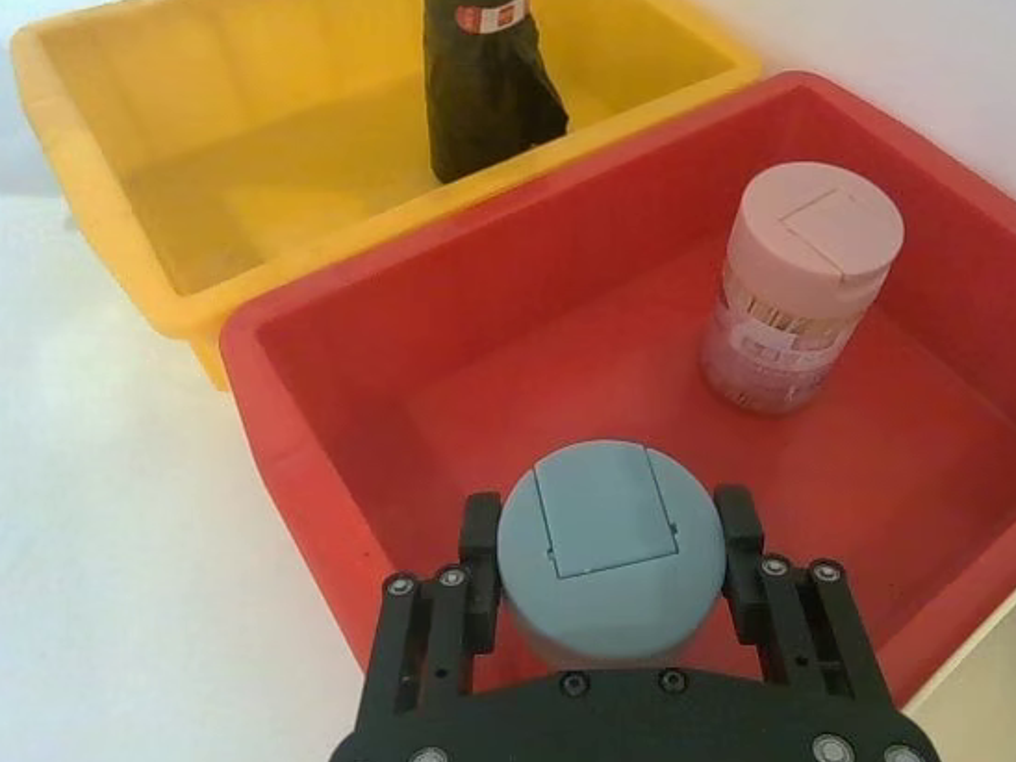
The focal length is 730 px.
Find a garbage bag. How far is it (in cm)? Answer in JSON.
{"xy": [495, 106], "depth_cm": 28.7}
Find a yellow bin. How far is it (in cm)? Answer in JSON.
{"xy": [232, 130], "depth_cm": 34.4}
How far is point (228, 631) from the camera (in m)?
0.224
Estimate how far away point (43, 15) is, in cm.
39.9
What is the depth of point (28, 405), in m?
0.265
